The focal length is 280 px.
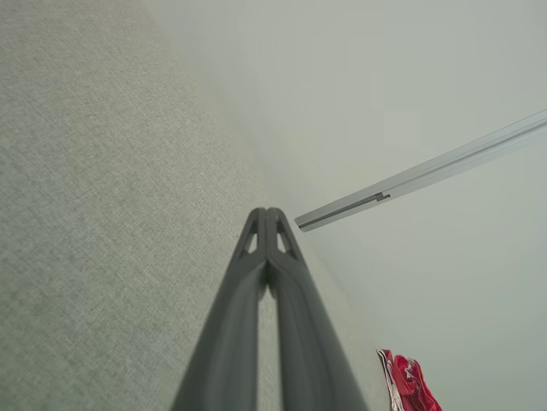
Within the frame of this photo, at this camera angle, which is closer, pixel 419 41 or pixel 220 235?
pixel 220 235

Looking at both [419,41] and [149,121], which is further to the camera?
[419,41]

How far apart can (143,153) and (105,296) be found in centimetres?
11.9

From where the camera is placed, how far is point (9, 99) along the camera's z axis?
15.7 cm

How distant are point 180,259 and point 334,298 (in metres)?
0.313

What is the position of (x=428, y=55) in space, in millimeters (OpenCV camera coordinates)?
(327, -316, 574)

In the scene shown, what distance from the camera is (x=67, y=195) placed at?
6.48 inches

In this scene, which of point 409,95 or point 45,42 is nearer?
point 45,42

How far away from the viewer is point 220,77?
687 mm

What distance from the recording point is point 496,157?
2.095ft

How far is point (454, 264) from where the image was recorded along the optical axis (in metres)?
0.783

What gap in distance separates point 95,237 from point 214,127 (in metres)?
0.227

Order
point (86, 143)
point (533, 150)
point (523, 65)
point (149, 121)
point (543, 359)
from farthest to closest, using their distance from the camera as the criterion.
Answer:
point (543, 359)
point (533, 150)
point (523, 65)
point (149, 121)
point (86, 143)

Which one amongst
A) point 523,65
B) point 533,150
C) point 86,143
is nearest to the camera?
point 86,143

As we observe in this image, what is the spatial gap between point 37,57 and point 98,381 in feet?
0.685

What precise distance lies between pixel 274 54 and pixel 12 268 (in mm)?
646

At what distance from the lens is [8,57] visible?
0.166m

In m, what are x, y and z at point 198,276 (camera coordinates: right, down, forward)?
(-0.059, 0.057, 0.225)

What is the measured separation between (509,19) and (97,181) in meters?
0.751

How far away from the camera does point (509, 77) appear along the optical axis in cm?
55.9

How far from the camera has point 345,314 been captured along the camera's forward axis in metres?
0.461

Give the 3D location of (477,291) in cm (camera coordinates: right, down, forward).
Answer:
(59.0, 25.0, 80.4)

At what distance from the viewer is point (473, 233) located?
73.3 centimetres
